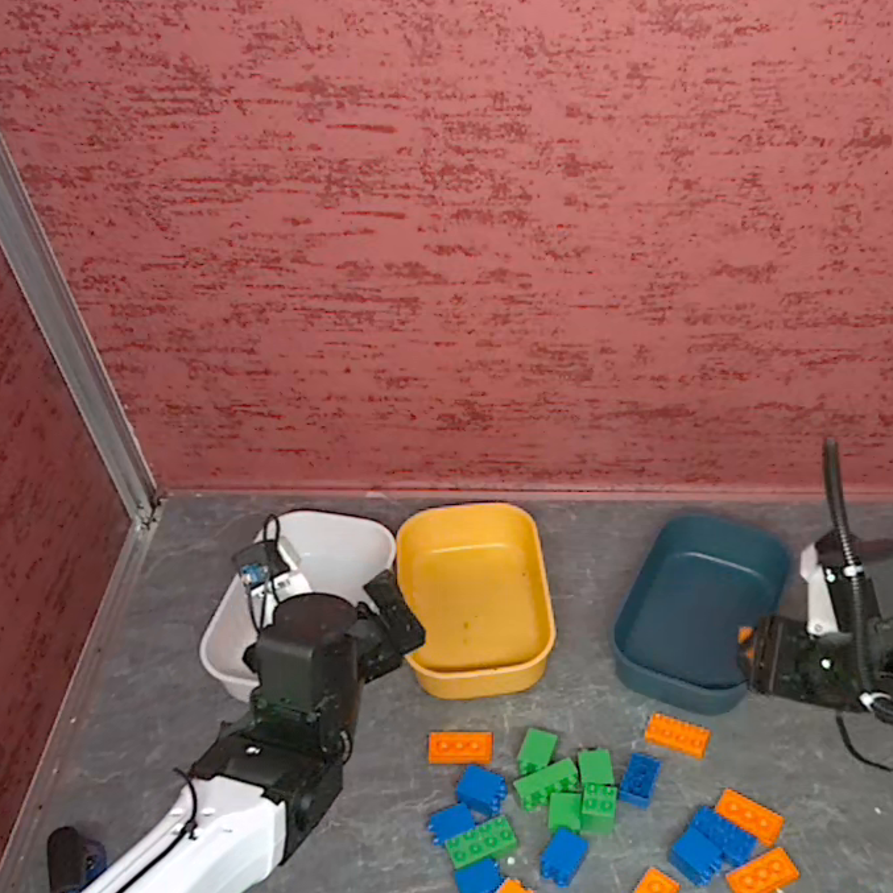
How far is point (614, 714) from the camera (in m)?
1.041
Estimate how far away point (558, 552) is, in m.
1.190
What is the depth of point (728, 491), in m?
1.270
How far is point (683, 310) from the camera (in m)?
1.052
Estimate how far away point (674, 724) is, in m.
1.020
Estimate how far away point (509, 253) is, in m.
0.996
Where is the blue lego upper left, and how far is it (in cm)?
(479, 788), 95.9 cm
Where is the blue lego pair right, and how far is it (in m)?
(708, 844), 0.913 m
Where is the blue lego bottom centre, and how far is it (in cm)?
(562, 855), 93.1 cm
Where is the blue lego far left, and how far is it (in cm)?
(450, 822), 94.0 cm
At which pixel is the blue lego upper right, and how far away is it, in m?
(644, 772), 0.976 m
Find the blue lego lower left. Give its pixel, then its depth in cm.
(474, 885), 90.9 cm
